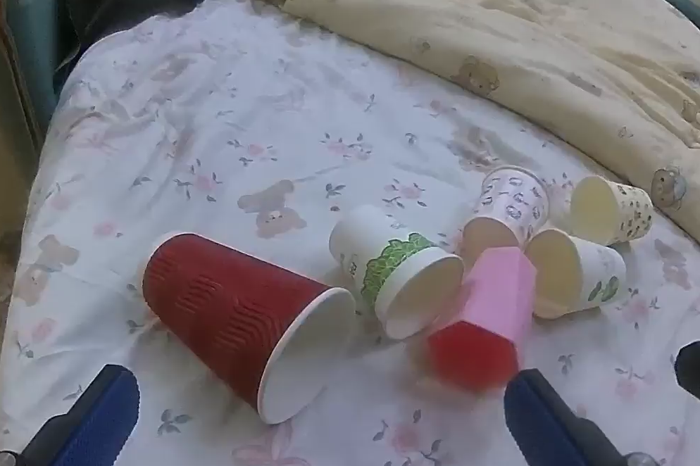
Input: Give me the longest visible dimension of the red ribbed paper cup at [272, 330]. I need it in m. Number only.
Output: 0.132
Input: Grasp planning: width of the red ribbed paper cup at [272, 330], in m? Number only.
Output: 0.072
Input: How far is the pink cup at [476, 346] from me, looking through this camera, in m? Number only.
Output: 0.255
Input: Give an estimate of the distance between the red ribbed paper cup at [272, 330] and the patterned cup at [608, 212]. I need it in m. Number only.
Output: 0.320
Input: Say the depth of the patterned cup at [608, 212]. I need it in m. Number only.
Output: 0.332
